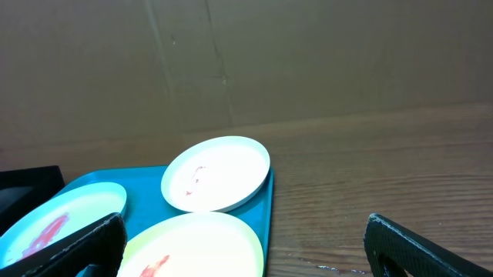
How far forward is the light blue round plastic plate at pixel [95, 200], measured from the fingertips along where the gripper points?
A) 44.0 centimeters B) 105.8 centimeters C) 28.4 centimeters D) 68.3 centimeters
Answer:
C)
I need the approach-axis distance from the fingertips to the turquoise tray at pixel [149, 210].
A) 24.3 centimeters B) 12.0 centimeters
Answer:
A)
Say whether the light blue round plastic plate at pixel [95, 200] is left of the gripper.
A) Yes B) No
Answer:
A)
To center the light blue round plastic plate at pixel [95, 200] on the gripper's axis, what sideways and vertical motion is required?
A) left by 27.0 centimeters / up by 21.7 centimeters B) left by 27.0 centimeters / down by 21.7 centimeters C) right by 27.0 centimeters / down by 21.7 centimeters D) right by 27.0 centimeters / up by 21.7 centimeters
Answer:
B)
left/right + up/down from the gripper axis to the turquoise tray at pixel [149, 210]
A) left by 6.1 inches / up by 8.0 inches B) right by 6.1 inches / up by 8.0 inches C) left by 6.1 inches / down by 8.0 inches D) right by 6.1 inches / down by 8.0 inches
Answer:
C)
